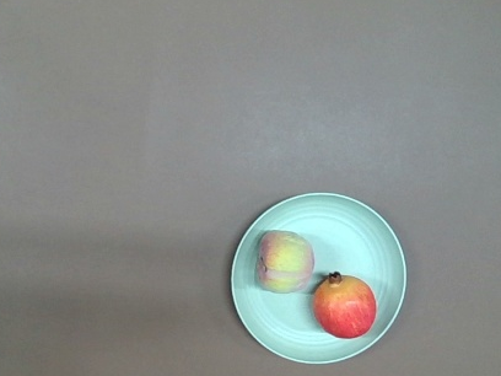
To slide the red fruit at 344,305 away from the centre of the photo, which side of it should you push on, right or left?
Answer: Left.
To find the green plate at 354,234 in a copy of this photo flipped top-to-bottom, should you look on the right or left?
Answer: Right.
